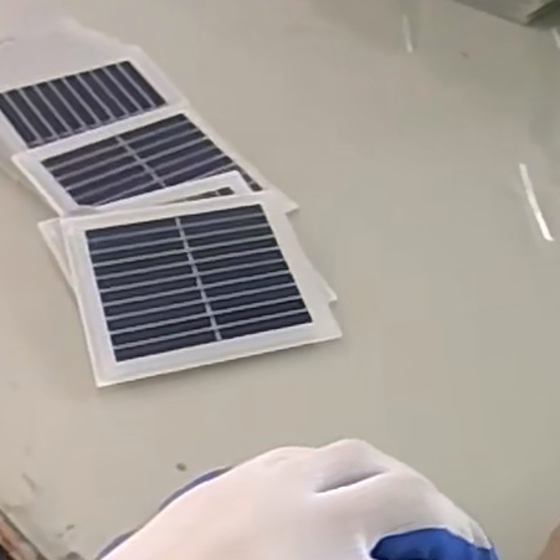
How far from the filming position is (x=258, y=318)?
367 millimetres

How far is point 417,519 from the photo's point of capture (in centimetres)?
23.6

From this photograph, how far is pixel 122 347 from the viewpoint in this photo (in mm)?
355

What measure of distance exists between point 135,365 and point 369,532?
14.2cm

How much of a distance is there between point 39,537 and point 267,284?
0.451 ft

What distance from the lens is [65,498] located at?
1.005ft

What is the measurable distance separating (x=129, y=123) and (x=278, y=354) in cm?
16.8

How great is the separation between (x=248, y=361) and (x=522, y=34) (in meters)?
0.360

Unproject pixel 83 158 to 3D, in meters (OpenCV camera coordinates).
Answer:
(-0.092, -0.058, 0.440)

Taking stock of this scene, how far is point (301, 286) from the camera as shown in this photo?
383 mm

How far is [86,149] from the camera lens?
0.446 metres

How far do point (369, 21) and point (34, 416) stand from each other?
0.474m

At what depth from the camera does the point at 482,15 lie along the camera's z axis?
0.617m

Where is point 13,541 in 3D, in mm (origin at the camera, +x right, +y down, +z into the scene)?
(-84, 84, 299)

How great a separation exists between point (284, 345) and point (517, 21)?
1.179 ft

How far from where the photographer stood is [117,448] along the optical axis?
0.322 metres

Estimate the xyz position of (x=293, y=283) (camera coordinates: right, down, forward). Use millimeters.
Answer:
(6, 2, 382)

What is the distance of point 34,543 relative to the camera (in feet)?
0.961
